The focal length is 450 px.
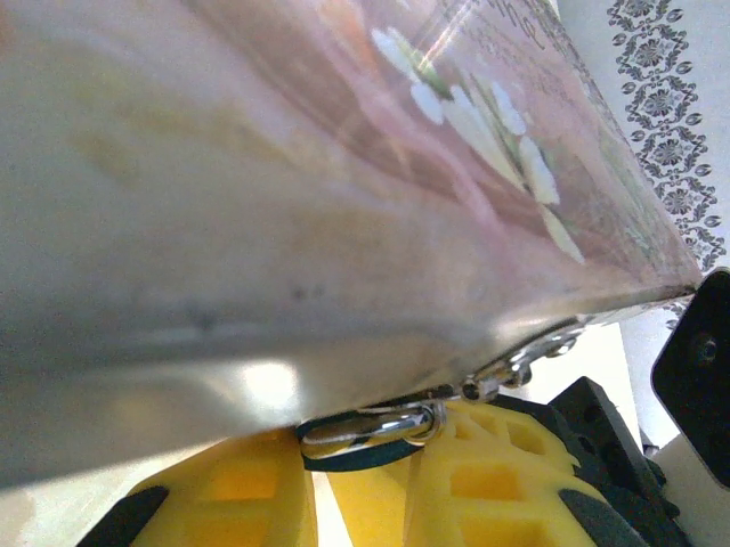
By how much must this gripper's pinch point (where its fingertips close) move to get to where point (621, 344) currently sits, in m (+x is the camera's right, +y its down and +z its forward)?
(0.311, 0.046, 0.433)

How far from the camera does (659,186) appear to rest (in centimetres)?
54.0

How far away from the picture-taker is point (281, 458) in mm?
73

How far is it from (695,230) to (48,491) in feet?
2.10

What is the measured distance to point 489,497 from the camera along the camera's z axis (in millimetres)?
73

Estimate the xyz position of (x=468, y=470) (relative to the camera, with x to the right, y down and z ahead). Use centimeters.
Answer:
(1.8, 3.1, 7.2)

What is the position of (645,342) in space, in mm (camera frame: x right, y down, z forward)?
(369, 84, 570)

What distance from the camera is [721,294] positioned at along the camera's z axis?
0.367 feet

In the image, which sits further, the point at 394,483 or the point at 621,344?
the point at 621,344

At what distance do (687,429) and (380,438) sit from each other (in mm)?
94

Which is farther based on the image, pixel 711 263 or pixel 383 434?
pixel 711 263

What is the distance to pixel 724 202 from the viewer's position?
0.50 metres

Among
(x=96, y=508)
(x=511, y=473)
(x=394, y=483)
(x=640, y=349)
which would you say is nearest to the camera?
(x=511, y=473)

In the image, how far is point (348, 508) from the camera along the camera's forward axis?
11.4cm

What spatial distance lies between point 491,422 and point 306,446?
0.07 m

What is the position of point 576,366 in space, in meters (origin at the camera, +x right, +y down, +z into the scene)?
(0.204, 0.083, 0.415)

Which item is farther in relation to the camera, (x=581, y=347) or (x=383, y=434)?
(x=581, y=347)

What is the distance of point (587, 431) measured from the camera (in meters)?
0.15

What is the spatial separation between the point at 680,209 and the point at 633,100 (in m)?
0.14

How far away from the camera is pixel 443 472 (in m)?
0.07

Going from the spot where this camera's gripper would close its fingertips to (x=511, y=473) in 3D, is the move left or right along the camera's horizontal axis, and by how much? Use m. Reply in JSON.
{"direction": "right", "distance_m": 0.023}

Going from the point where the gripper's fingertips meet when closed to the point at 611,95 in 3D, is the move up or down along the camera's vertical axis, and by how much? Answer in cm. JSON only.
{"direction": "up", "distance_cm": 26.3}

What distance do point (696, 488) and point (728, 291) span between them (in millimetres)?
57

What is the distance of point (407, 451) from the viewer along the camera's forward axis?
76mm

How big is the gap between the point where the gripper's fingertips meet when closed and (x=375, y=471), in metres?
0.02

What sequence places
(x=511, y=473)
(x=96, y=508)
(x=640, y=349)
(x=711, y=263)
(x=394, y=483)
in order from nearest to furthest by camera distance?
(x=511, y=473) < (x=394, y=483) < (x=96, y=508) < (x=711, y=263) < (x=640, y=349)
